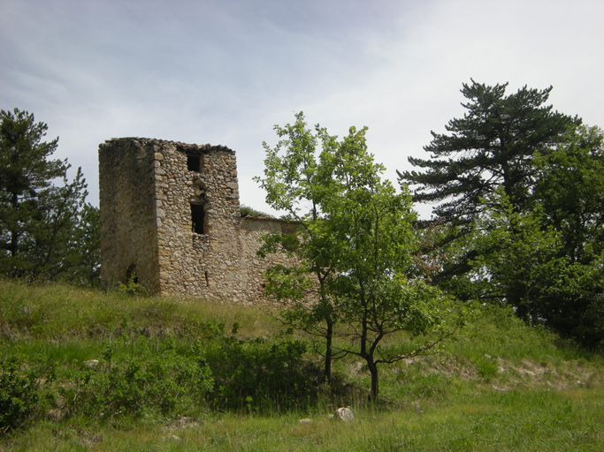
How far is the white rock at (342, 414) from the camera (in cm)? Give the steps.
Opposite edges: (333, 415), (353, 415)
Physical size ≈ 37.1 cm
Size in pixels = 353 - 333 = 20 px
Focal length ≈ 490 px
Distance = focal length × physical size / size in pixels = 490 × 37.1 / 20 = 909.0 cm
